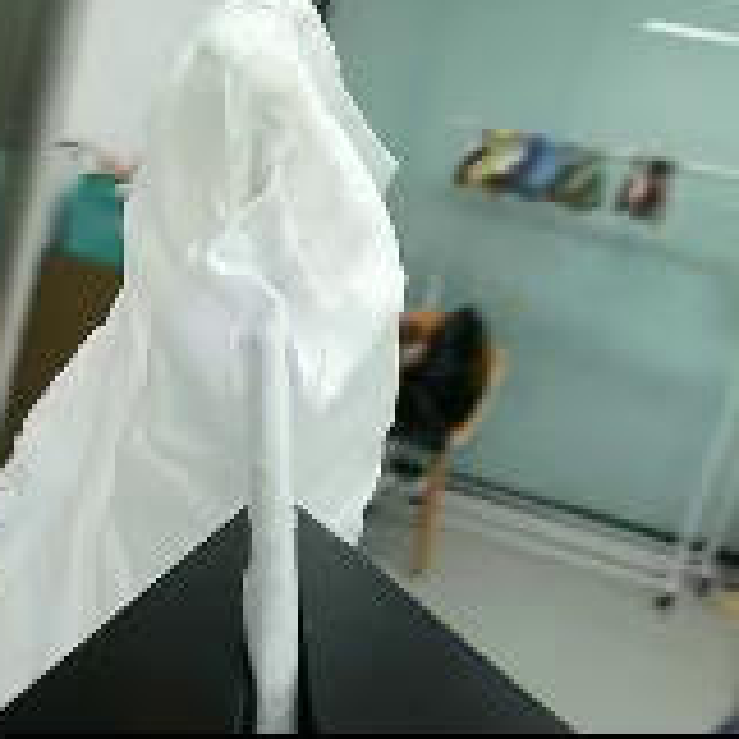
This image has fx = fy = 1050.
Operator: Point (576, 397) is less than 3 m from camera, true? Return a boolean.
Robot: False
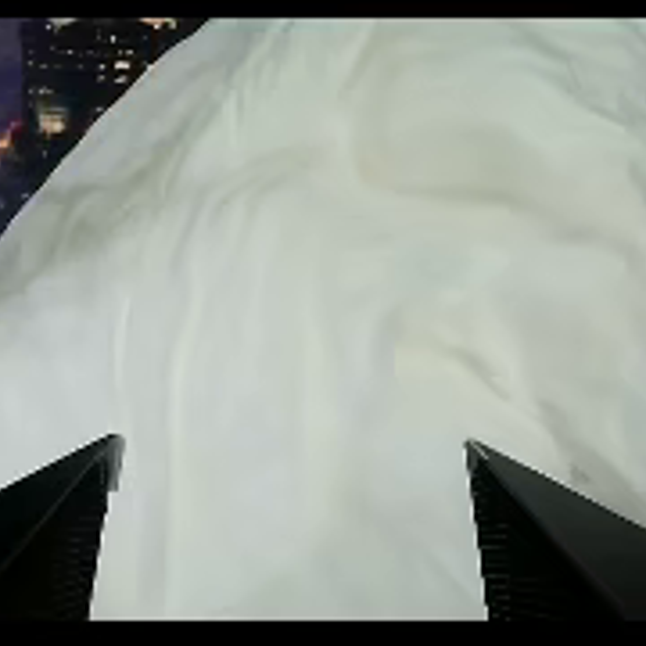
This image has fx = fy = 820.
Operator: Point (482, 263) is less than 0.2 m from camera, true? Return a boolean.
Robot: False
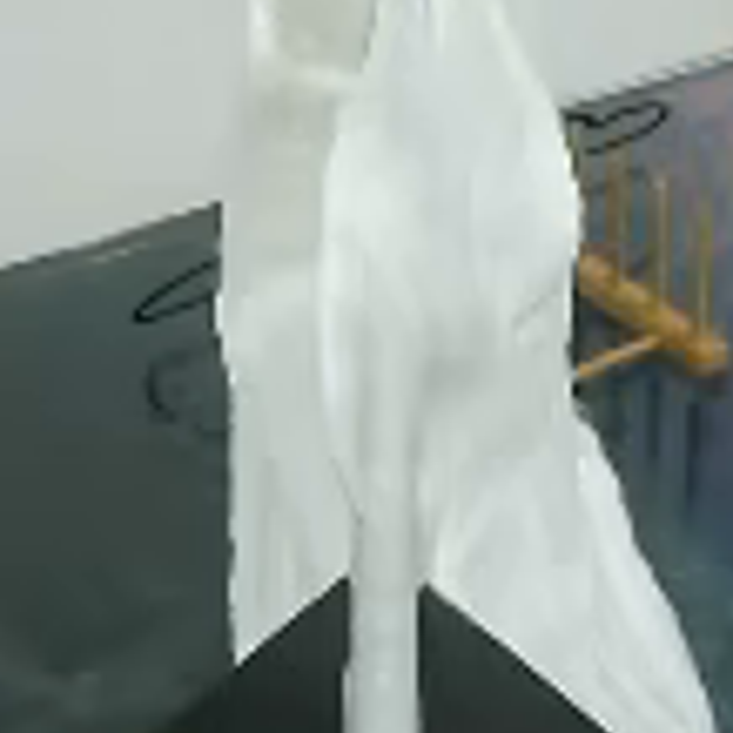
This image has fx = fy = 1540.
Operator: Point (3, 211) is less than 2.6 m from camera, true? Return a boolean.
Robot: True
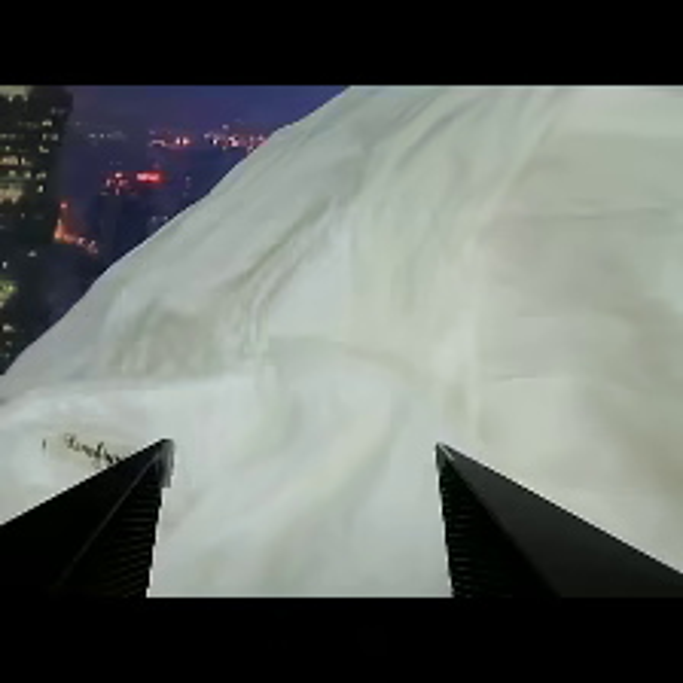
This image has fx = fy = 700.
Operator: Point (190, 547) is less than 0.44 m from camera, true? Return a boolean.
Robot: True
